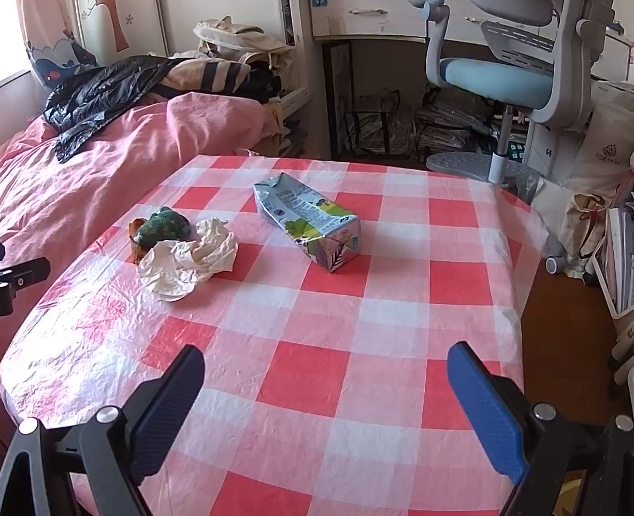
<question>At what distance from the camera does the point at <372, 204> appear?</question>
<answer>14.8 in</answer>
<question>What's the length of the vector from the point at <372, 204> to the point at <94, 292>?</question>
<answer>13.7 in</answer>
<question>distance from camera to the point at <158, 199>?</question>
<answer>17.3 in</answer>
<question>Depth check: is the point at <130, 374> in front of the point at <150, 386> from the camera's point of view? (yes/no)</question>
<answer>no</answer>
<question>For this image, is the point at <94, 292> less than 20 in away from the camera? (yes/no)</question>
<answer>yes</answer>
<question>Depth to the point at <466, 190>, please.</question>
<answer>14.9 in</answer>
